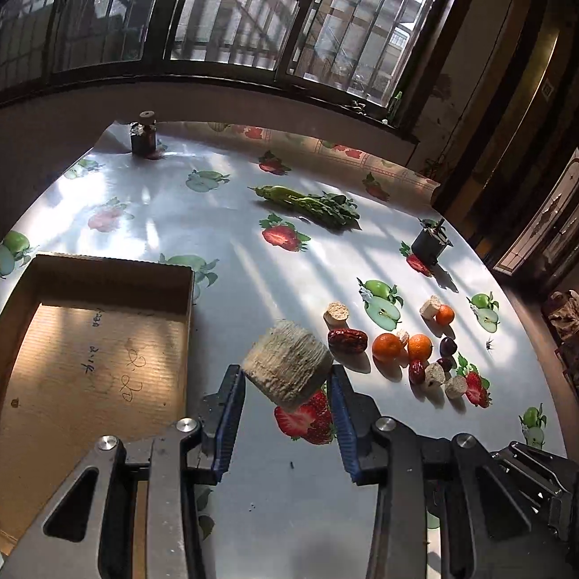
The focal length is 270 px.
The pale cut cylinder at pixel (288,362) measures 32 mm across.
